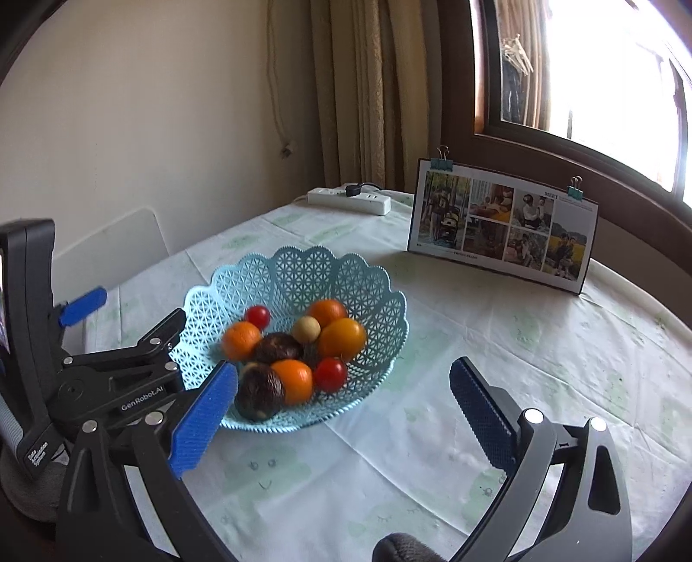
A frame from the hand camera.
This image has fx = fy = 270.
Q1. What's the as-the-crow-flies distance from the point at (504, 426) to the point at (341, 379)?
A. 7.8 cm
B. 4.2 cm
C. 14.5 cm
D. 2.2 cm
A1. C

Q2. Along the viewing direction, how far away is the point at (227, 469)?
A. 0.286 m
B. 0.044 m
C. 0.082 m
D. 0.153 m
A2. D

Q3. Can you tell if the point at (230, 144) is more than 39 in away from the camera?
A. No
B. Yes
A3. A

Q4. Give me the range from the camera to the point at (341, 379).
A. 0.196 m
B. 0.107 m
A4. A

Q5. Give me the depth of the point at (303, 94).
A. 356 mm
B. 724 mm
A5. B

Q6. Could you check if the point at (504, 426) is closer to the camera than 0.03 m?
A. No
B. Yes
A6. A

